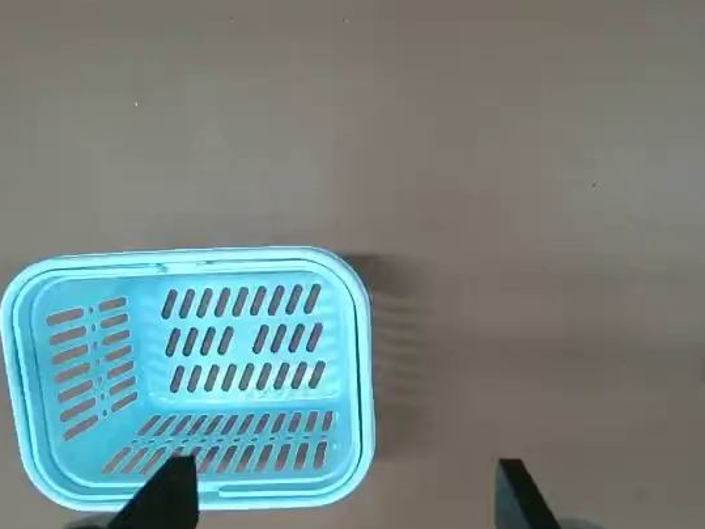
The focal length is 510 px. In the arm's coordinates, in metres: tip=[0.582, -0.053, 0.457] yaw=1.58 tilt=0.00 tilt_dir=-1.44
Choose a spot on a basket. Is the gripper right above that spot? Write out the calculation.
Basket: pixel (35, 375)
Where the gripper would land: (377, 295)
Gap right in the image: about -0.308 m
Gap up in the image: about -0.051 m
Image right, in the arm's axes = (cos(yaw), sin(yaw)) = (cos(1.58), sin(1.58)) = (-0.009, 1.000)
Image up, in the arm's axes = (-sin(yaw), cos(yaw)) = (-1.000, -0.009)
Move = gap right * image right + gap up * image up = -0.308 * (-0.009, 1.000) + (-0.051) * (-1.000, -0.009) = (0.054, -0.308) m
Target = tip + move = (0.582, -0.053) + (0.054, -0.308) = (0.636, -0.361) m
Distance to move = sqrt(0.054^2 + (-0.308)^2) = 0.313 m
Lined up (within 0.02 m)? 0.313 >= 0.02, so no
